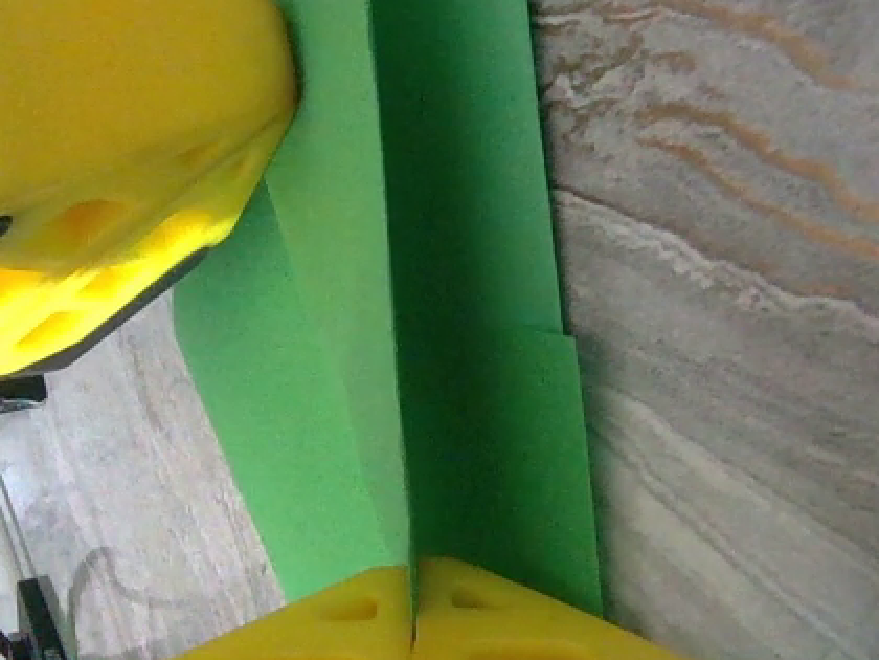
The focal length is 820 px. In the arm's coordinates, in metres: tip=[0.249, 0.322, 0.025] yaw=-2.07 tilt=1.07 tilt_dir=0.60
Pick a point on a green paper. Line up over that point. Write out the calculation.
Green paper: pixel (474, 376)
Going straight down, the gripper lands at: (484, 584)
Gap right in the image ≈ 0.004 m
Gap up in the image ≈ 0.026 m
Image right, in the arm's axes = (cos(yaw), sin(yaw)) = (cos(-2.07), sin(-2.07)) = (-0.479, -0.878)
Image up, in the arm's axes = (-sin(yaw), cos(yaw)) = (0.878, -0.479)
Move = gap right × image right + gap up × image up = 0.004 × (-0.479, -0.878) + 0.026 × (0.878, -0.479) = (0.021, -0.016) m
New position = tip + move = (0.249, 0.322) + (0.021, -0.016) = (0.270, 0.306) m
Length of the move = √(0.021² + (-0.016)²) = 0.026 m
Lined up already (within 0.02 m)? 0.026 ≥ 0.02, so no
